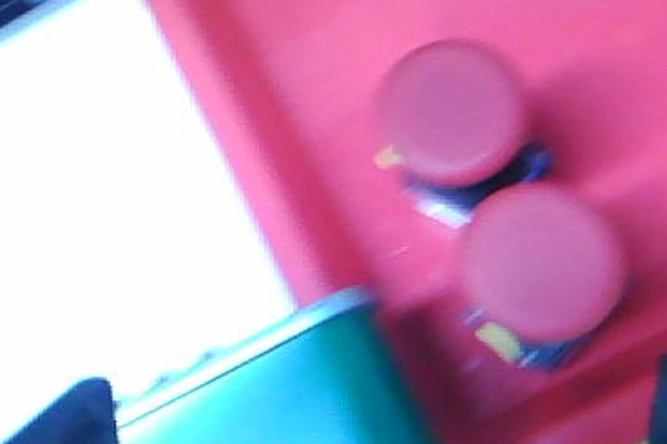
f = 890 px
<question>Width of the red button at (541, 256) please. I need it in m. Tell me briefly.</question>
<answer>Measured across, the red button at (541, 256) comes to 0.037 m.</answer>
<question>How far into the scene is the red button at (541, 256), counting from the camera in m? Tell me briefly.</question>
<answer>The red button at (541, 256) has a depth from the camera of 0.203 m.</answer>
